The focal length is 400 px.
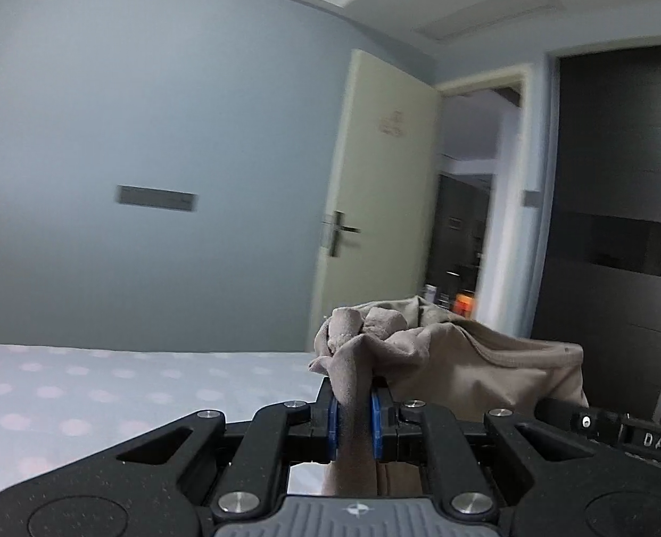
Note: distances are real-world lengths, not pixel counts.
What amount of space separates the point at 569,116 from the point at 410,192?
1.044 metres

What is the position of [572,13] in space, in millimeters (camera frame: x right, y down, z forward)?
(1241, -1394, 1500)

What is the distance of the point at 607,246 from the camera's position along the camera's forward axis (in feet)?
4.860

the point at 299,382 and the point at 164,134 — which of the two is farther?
the point at 164,134

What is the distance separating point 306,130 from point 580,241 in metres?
1.486

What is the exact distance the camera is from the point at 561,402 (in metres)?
0.179

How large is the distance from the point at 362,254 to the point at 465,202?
244.9 cm

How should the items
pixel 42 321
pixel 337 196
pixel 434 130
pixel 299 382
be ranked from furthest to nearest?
pixel 434 130 > pixel 337 196 > pixel 42 321 > pixel 299 382

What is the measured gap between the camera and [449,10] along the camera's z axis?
1820mm

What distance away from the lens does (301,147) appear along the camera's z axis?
2.030 m

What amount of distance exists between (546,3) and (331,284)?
1951 mm

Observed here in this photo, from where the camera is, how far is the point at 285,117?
1.975 meters

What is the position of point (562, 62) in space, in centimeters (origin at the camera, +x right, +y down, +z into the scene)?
(121.7, -114.1, 166.7)

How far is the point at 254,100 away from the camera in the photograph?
1.896 m

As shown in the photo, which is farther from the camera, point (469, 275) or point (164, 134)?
point (469, 275)

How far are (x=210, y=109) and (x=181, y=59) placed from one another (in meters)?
0.317

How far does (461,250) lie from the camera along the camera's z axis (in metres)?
4.180

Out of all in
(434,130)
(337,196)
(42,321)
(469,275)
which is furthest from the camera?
(469,275)

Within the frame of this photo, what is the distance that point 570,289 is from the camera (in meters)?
1.632

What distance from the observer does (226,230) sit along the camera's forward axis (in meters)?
1.933

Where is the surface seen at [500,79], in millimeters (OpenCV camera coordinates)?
(977, -1135, 2009)

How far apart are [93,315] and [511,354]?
1.897 meters

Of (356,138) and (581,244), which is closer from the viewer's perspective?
(581,244)
